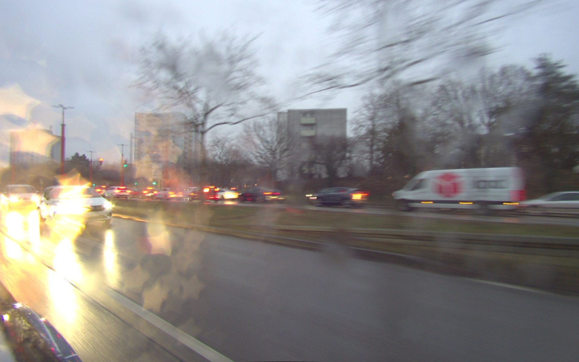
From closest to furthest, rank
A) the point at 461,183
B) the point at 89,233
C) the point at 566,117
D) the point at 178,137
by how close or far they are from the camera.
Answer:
1. the point at 89,233
2. the point at 461,183
3. the point at 178,137
4. the point at 566,117

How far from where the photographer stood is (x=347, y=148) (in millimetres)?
39578

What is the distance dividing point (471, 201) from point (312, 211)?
956cm

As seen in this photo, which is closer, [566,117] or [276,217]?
[276,217]

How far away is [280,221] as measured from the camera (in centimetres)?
1267

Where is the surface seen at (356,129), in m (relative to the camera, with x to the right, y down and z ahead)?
(12.20, -8.41, 51.37)

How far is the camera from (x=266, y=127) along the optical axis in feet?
151

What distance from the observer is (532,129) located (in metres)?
27.5

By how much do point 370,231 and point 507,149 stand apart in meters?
29.1

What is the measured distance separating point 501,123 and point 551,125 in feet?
20.2

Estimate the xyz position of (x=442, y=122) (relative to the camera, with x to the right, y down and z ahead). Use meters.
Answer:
(15.44, -5.44, 29.45)

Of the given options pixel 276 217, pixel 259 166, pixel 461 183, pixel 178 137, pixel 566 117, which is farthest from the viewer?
pixel 259 166

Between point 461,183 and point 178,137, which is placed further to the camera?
point 178,137

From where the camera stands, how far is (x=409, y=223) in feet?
34.9

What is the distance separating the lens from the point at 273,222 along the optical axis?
12.5 metres

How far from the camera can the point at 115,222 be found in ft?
40.0

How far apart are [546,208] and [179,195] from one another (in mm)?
31899

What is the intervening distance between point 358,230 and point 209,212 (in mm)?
9591

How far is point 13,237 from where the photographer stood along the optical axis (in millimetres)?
9133

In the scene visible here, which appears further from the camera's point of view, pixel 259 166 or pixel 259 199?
pixel 259 166

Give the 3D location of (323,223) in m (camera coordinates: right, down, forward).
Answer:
(1.49, 1.65, 11.60)

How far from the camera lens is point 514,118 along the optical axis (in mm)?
31388

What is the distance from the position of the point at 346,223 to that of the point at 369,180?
2994 centimetres
